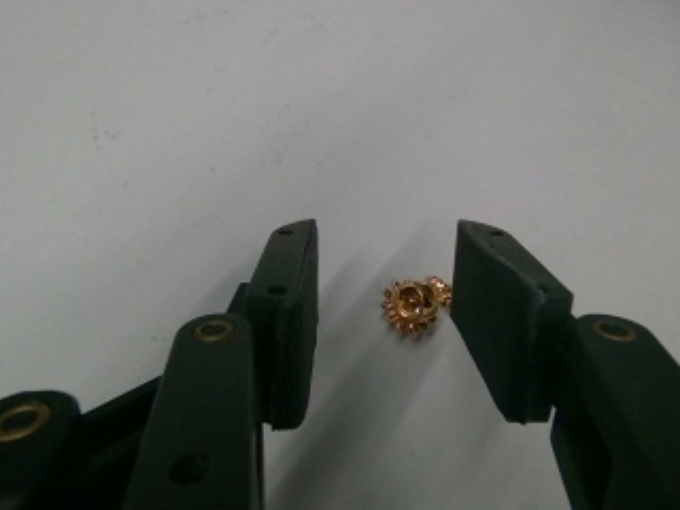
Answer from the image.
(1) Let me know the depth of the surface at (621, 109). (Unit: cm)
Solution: 15.1 centimeters
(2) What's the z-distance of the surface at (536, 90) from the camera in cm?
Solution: 15.1 centimeters
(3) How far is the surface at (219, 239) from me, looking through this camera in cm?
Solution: 12.1 centimeters
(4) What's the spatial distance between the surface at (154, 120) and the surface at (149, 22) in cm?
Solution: 4.0 centimeters
